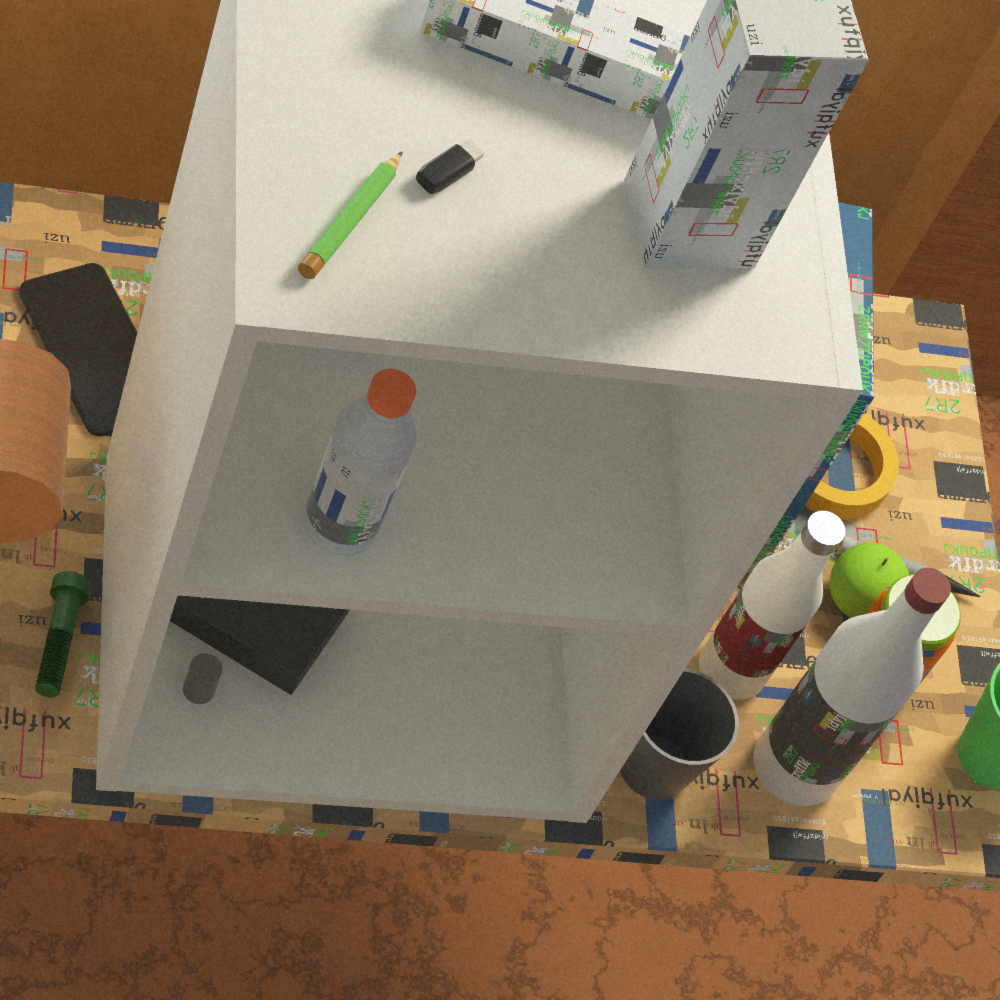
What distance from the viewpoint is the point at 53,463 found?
1954 mm

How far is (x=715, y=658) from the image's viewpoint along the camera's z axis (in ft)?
7.750

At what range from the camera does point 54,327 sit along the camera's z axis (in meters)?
2.402

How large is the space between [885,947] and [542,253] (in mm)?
1698

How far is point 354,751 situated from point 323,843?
0.933m

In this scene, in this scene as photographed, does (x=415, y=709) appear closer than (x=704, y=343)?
No

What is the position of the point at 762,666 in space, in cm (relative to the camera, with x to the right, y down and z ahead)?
(21.3, 13.5, 233.9)

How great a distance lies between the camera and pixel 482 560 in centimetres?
200.9

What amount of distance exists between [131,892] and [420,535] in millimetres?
1196

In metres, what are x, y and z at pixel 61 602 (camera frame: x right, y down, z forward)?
(-0.343, 0.080, 2.251)

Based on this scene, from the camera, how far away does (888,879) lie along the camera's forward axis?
7.740 feet

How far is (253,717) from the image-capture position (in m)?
2.250

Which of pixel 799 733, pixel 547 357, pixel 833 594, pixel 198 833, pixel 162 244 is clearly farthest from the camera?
pixel 198 833

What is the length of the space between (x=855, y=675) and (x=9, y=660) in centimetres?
65.4

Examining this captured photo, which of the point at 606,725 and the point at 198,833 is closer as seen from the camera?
the point at 606,725

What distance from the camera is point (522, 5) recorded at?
5.956 ft

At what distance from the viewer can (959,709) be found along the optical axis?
7.996ft
